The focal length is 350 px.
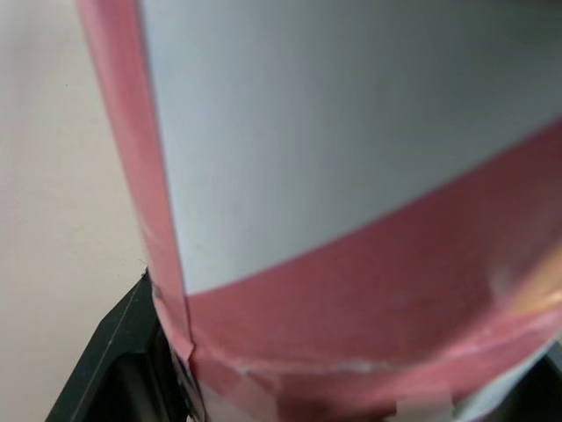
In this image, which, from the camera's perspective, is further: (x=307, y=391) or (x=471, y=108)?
(x=471, y=108)

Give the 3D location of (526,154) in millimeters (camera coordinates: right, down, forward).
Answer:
(84, -20, 119)

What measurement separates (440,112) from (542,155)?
4.2 centimetres

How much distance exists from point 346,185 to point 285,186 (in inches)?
0.73

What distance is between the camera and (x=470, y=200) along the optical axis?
10.8cm

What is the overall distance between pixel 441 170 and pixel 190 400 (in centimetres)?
9.4

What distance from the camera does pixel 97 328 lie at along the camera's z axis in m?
0.067

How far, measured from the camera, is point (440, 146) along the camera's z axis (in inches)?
4.36

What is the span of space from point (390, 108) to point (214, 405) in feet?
0.310

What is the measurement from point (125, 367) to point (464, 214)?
0.320 feet

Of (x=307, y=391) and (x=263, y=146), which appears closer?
(x=307, y=391)

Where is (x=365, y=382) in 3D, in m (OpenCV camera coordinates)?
(0.018, 0.038, 0.075)

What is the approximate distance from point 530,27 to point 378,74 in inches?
2.60

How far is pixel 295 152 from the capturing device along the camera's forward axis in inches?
4.23

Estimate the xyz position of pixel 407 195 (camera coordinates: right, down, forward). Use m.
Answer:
(0.038, -0.005, 0.105)

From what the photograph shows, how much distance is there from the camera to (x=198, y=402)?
2.77 inches

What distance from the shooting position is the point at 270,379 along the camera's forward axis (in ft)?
0.235

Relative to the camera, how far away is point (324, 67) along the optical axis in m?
0.109

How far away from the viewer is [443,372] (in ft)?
0.256

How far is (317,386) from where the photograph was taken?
0.074 m

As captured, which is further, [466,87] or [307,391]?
[466,87]
